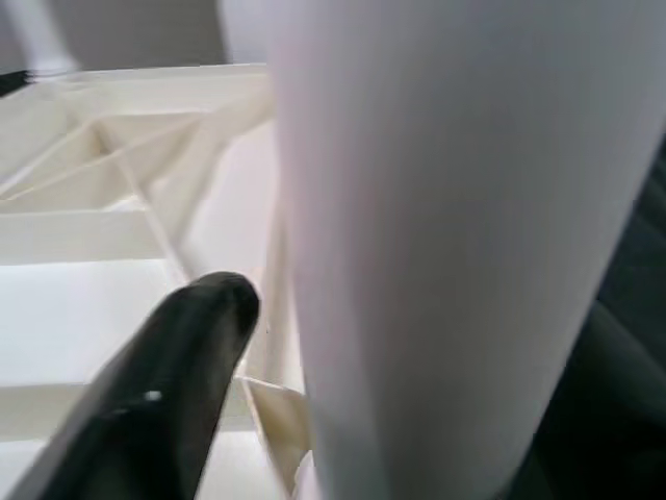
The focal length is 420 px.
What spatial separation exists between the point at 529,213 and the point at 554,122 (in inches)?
0.40

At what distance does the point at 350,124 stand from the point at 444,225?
0.016 meters

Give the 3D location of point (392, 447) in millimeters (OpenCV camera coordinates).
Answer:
(9, 29, 60)

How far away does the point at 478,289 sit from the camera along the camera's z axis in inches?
2.06

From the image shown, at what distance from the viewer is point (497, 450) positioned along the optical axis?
0.195 ft

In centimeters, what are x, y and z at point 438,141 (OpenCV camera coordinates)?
(1.1, -1.1, 4.4)

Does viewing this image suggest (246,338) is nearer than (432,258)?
No

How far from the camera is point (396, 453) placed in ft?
0.198

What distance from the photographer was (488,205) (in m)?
0.047

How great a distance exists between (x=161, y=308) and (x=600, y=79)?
72 mm

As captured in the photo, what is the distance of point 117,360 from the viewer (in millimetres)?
62

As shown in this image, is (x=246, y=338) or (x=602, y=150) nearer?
(x=602, y=150)

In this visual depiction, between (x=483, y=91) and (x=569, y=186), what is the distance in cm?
1.5

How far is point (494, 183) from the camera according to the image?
0.149ft

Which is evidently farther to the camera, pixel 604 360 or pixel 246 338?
pixel 246 338

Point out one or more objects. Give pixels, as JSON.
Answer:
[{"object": "leg", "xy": [446, 241]}]

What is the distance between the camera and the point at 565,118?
0.138 feet

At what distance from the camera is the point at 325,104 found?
0.047 meters
